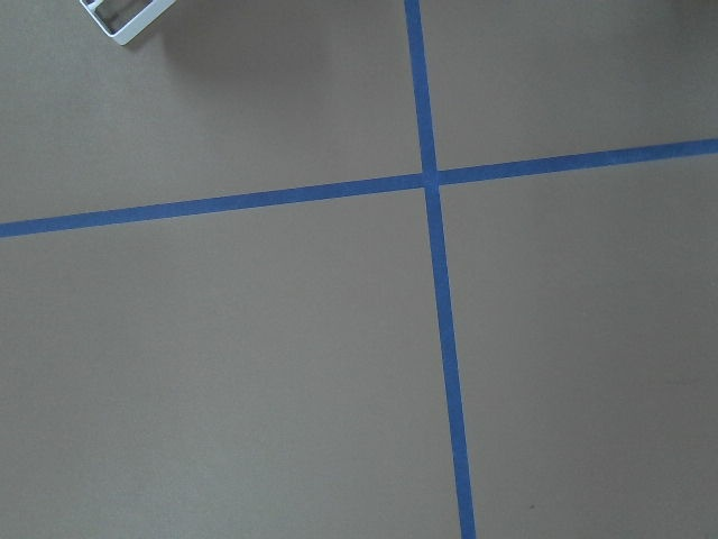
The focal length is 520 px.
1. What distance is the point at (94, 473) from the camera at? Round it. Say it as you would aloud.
Fifteen inches.
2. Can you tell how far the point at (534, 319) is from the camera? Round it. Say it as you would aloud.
Fourteen inches.
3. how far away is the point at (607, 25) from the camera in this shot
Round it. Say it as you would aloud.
Thirteen inches.
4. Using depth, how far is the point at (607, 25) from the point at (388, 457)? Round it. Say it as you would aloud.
Thirteen inches.
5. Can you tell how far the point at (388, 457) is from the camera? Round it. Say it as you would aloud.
Fourteen inches.
